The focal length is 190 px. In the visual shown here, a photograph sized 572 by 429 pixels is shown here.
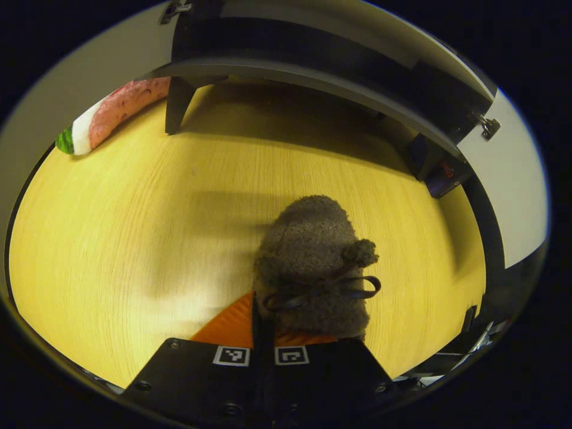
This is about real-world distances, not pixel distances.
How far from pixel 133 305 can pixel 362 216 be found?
0.30 m

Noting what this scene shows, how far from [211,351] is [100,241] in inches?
7.75

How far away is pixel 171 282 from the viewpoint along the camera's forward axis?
0.15 m

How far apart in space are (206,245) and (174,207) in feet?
0.21

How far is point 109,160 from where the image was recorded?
180 millimetres

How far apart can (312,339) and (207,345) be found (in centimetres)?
5.6

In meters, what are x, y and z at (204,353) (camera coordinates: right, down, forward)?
(-0.033, 0.069, 0.056)

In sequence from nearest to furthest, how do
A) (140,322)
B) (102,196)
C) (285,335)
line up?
1. (285,335)
2. (140,322)
3. (102,196)

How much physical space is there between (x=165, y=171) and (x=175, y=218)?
0.08 meters

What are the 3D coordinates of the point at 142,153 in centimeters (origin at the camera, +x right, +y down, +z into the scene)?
(-20.2, -10.2, 20.2)

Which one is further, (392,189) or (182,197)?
(392,189)

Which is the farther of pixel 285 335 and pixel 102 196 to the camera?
pixel 102 196

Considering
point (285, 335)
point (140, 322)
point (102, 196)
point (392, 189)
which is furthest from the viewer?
point (392, 189)

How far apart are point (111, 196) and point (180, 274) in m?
0.15

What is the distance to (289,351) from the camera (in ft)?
0.21

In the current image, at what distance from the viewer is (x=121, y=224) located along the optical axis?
15.5 centimetres

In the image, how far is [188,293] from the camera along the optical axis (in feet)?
0.49

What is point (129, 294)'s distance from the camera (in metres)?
0.13

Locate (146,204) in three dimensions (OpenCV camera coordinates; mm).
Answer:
(-158, -14, 175)

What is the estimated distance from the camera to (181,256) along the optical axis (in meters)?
0.16

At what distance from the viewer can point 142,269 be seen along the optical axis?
0.14 meters

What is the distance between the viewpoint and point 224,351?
6.1cm

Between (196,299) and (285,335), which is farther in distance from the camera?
(196,299)
